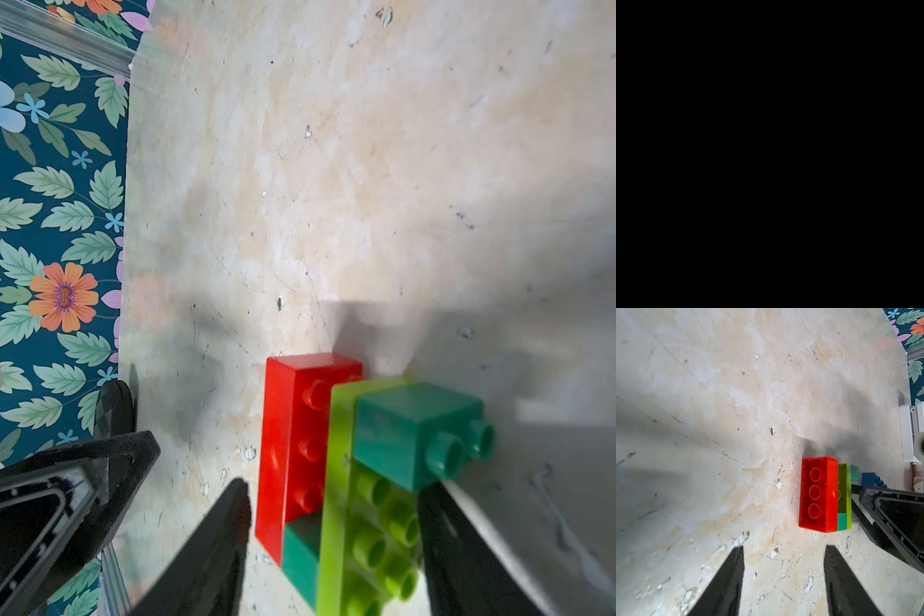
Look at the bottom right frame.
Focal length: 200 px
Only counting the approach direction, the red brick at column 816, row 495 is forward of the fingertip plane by 8 cm.
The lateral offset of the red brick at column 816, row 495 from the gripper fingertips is 3 cm to the right.
